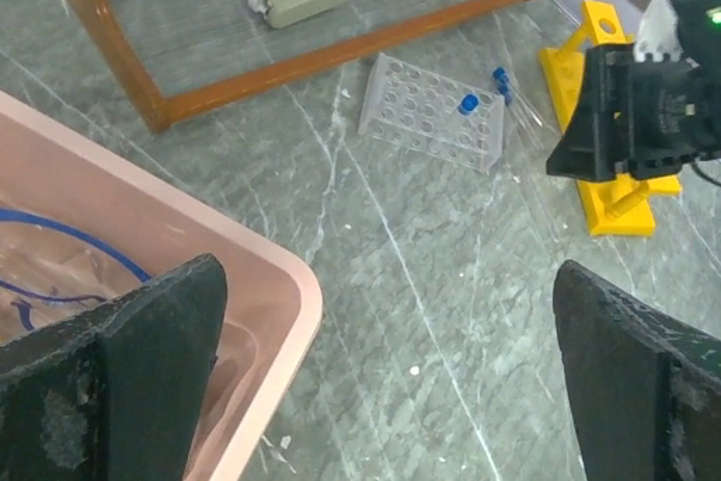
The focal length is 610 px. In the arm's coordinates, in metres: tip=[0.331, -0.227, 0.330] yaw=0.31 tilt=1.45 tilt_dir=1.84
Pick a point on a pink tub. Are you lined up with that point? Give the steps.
Pink tub: at (268, 279)
Spot straight below the gripper: (276, 412)
Offset right in the image ≈ -0.011 m
Offset up in the image ≈ 0.075 m
Image right, in the arm's axes = (cos(yaw), sin(yaw)) = (cos(0.31), sin(0.31)) = (0.952, 0.305)
Image up, in the arm's axes = (-sin(yaw), cos(yaw)) = (-0.305, 0.952)
Move = offset right * image right + offset up * image up = -0.011 * (0.952, 0.305) + 0.075 * (-0.305, 0.952) = (-0.033, 0.068) m
New position = tip + move = (0.331, -0.227) + (-0.033, 0.068) = (0.298, -0.159) m
Distance to move = sqrt((-0.033)^2 + 0.068^2) = 0.076 m
Lined up (within 0.02 m)? 0.076 >= 0.02, so no
